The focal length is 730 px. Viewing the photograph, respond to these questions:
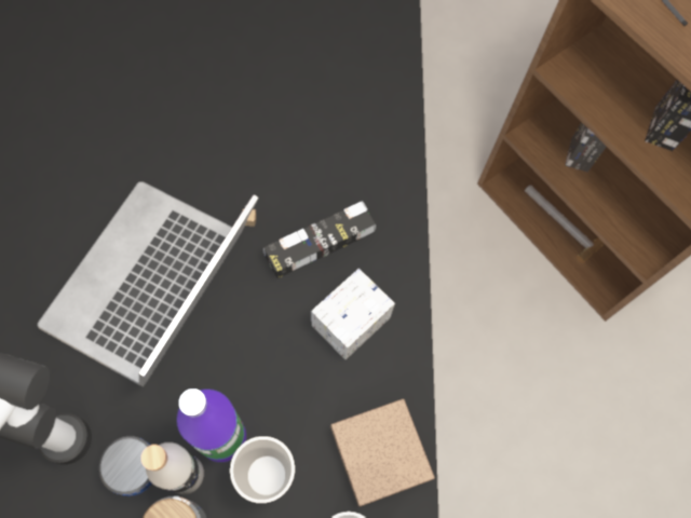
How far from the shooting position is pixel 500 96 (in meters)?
2.42

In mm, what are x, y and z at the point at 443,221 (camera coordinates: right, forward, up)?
(300, 2238, 114)

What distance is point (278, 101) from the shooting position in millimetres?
1374

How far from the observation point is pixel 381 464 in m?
1.10

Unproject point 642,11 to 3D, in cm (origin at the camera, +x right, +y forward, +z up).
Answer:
(57.7, 142.6, 48.1)

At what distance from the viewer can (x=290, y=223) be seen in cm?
128.2

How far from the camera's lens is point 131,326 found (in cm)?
118.9

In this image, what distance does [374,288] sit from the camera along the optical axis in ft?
3.80

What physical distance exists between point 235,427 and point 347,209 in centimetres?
43.6

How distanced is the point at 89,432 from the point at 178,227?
36.9cm

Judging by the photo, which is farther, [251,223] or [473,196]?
[473,196]

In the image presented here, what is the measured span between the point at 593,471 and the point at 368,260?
111.4cm

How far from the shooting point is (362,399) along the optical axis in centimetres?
117.2

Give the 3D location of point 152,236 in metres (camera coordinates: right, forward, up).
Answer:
(-0.334, 1.249, 0.038)

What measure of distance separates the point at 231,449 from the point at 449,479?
1053 millimetres

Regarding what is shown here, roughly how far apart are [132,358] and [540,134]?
1312mm

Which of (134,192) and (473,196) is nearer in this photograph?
(134,192)

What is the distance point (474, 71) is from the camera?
2.45m

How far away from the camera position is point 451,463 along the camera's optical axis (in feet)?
6.47

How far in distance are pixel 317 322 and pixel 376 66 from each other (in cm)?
54.7
